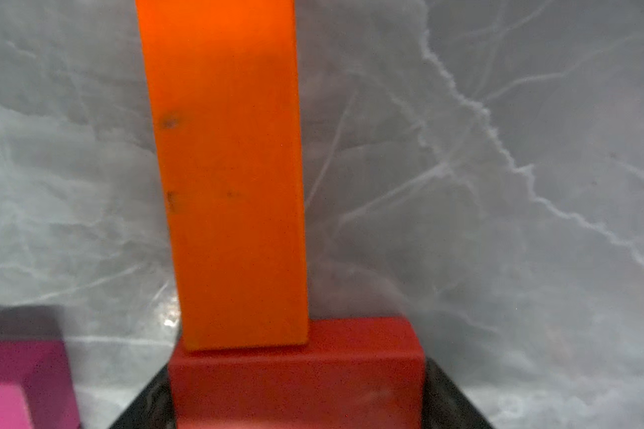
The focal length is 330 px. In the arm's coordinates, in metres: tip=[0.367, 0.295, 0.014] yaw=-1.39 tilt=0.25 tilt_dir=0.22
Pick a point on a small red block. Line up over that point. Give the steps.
Small red block: at (295, 391)
Where the gripper would land: (286, 379)
Gap right in the picture ≈ 0.003 m
Gap up in the picture ≈ 0.009 m (measured in the arm's xy plane; from this camera angle, the point appears below the landing spot)
Picture right, in the arm's axes = (cos(yaw), sin(yaw)) = (cos(-1.39), sin(-1.39)) = (0.180, -0.984)
Picture up, in the arm's axes = (-sin(yaw), cos(yaw)) = (0.984, 0.180)
Move = gap right * picture right + gap up * picture up = 0.003 * (0.180, -0.984) + 0.009 * (0.984, 0.180) = (0.009, -0.001) m
Target = tip + move = (0.367, 0.295) + (0.009, -0.001) = (0.376, 0.294) m
Length of the move = sqrt(0.009^2 + (-0.001)^2) = 0.009 m
Lined up to begin with (within 0.02 m)? 0.009 < 0.02, so yes
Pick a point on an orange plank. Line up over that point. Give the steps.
Orange plank: at (226, 128)
Where the gripper would land: (286, 379)
Gap right in the picture ≈ -0.012 m
Gap up in the picture ≈ 0.067 m
Picture right, in the arm's axes = (cos(yaw), sin(yaw)) = (cos(-1.39), sin(-1.39)) = (0.180, -0.984)
Picture up, in the arm's axes = (-sin(yaw), cos(yaw)) = (0.984, 0.180)
Move = gap right * picture right + gap up * picture up = -0.012 * (0.180, -0.984) + 0.067 * (0.984, 0.180) = (0.064, 0.024) m
Target = tip + move = (0.367, 0.295) + (0.064, 0.024) = (0.431, 0.319) m
Length of the move = sqrt(0.064^2 + 0.024^2) = 0.068 m
Lined up to begin with (within 0.02 m)? 0.068 >= 0.02, so no
